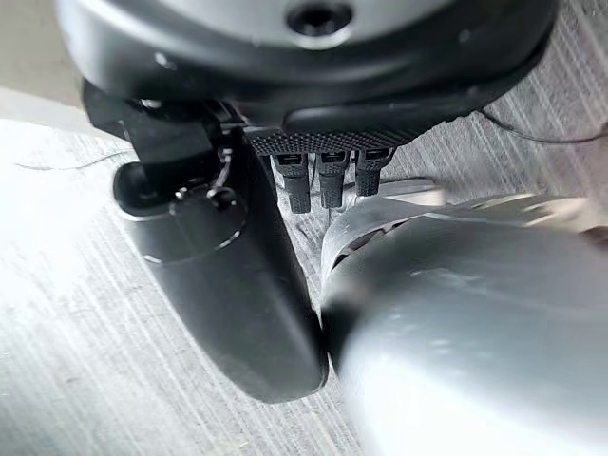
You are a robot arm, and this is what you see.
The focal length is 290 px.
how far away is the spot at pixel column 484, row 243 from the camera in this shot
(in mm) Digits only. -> 103
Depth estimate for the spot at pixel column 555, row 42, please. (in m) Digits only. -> 0.503
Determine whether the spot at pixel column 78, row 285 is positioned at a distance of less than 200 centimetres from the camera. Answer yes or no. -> yes
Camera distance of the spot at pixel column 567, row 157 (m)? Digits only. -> 0.532
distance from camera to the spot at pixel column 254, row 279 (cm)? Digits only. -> 6.9
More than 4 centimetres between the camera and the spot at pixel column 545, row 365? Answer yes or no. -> yes
